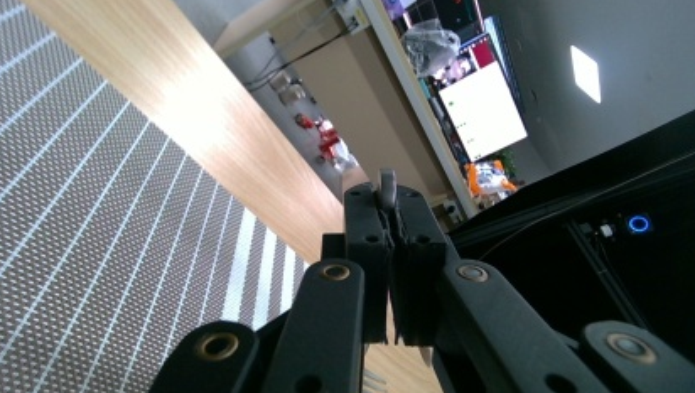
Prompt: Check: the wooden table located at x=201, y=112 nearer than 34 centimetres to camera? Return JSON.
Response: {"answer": true}

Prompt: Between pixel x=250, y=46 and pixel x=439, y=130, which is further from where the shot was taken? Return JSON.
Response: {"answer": "pixel x=250, y=46"}

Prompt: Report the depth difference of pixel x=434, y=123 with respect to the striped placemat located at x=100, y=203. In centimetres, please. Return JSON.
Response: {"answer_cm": 148.9}

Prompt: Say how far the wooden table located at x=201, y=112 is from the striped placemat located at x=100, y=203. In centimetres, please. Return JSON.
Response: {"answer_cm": 10.5}

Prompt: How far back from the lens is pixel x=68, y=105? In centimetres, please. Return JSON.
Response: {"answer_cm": 15.3}

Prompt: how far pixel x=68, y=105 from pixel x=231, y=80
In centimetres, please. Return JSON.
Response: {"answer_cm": 14.8}

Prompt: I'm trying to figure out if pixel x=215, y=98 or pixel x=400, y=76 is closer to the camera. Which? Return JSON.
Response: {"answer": "pixel x=215, y=98"}

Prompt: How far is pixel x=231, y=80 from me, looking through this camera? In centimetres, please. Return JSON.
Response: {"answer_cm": 28.9}

